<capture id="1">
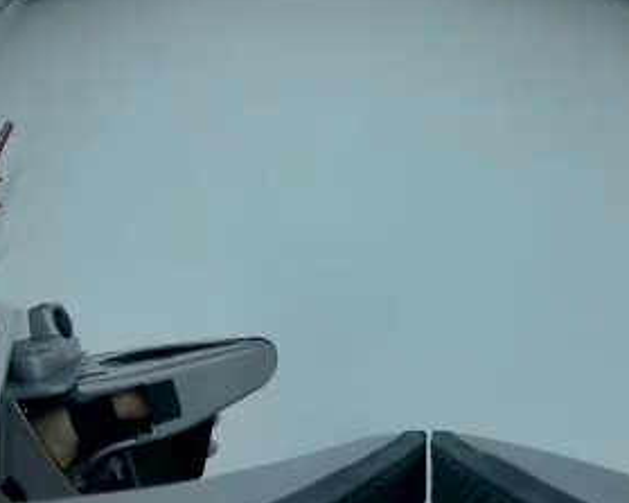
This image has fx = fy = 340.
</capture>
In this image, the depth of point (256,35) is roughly 110 cm.
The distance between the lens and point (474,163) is 86 cm.
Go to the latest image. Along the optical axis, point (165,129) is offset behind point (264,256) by 17 cm.
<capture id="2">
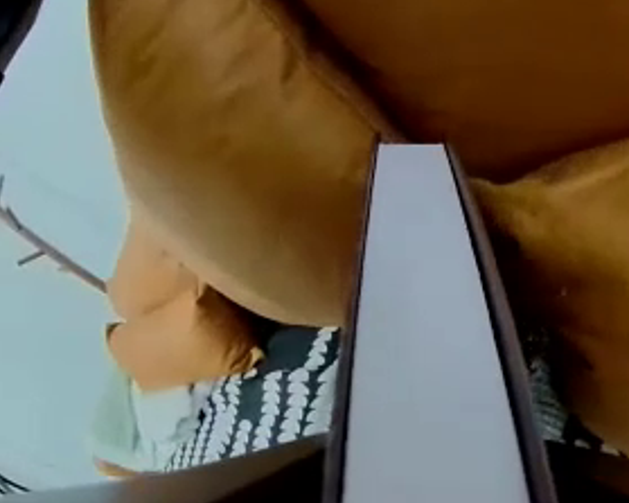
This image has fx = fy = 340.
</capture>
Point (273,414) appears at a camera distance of 49 cm.
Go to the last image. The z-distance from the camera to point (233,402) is 58 cm.
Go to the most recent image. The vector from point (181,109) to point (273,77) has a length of 5 cm.
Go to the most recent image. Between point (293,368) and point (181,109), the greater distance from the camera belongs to point (293,368).
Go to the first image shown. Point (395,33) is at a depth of 103 cm.
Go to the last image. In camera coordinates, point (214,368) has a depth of 60 cm.
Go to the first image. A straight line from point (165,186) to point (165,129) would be 19 cm long.
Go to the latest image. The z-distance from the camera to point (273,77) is 16 cm.
